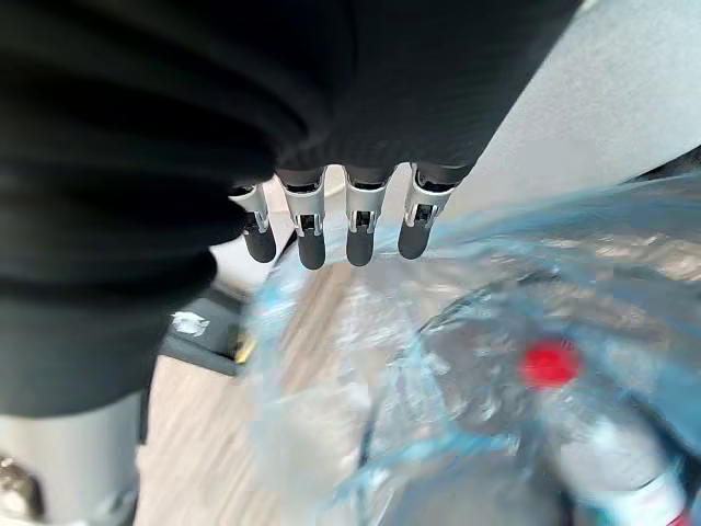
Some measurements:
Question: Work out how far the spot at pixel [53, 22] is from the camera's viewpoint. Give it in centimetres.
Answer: 3.6

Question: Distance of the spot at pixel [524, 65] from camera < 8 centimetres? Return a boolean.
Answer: True

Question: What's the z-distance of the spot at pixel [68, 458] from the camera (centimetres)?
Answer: 10.1

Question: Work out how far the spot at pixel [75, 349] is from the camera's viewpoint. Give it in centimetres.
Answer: 7.2

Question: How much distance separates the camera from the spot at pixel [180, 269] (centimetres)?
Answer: 6.8

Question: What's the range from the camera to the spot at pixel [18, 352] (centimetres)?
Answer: 6.8

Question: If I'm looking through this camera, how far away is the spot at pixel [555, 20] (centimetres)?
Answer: 5.1

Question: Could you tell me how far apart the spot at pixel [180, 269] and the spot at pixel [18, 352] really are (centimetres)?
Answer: 3.8

